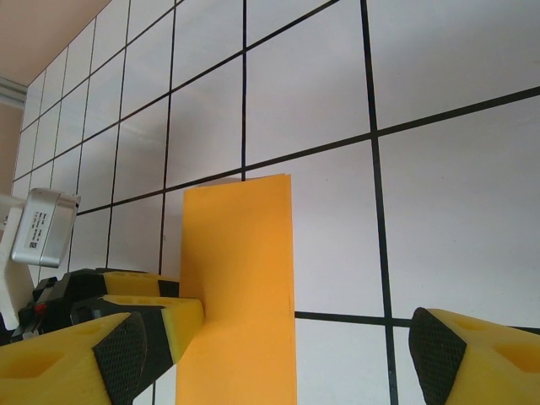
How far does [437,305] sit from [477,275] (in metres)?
0.022

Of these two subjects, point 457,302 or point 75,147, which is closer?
point 457,302

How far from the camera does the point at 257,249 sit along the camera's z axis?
227 mm

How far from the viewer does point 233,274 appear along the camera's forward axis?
237 mm

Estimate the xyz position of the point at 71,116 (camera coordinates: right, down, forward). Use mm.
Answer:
(-294, -132, 490)

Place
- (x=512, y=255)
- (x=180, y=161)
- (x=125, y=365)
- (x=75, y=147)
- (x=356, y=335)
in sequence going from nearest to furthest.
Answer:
1. (x=125, y=365)
2. (x=512, y=255)
3. (x=356, y=335)
4. (x=180, y=161)
5. (x=75, y=147)

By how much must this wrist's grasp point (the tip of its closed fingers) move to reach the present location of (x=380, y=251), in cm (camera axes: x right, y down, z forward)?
(5.6, -1.1, 8.2)

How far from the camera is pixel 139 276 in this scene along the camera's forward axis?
0.257 metres

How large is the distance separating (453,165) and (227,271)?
0.523 feet

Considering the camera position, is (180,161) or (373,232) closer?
(373,232)

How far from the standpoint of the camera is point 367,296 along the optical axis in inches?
6.90

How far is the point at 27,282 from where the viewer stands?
20.2 cm

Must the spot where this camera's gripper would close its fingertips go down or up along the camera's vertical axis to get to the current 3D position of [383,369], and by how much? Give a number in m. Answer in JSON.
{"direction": "down", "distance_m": 0.047}

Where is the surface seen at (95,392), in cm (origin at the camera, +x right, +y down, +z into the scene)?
(-3.7, 4.0, 7.1)

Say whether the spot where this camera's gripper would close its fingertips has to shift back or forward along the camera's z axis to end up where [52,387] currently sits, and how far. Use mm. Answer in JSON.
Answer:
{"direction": "back", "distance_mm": 35}

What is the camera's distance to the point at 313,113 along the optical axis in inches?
8.48

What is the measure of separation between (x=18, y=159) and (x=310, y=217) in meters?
0.678

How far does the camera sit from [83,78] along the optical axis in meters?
0.484

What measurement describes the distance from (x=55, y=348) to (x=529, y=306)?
164 mm

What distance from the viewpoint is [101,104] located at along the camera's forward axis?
0.427 meters

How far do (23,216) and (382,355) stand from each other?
0.206m

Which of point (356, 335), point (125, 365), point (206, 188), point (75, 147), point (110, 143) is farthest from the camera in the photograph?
point (75, 147)

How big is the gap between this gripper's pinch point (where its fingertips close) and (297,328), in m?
0.113

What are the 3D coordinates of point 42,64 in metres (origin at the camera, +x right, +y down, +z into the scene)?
(-0.426, -0.266, 0.619)

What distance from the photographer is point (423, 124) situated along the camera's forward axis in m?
0.171

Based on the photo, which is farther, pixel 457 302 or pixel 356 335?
pixel 356 335

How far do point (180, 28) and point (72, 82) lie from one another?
0.274 meters
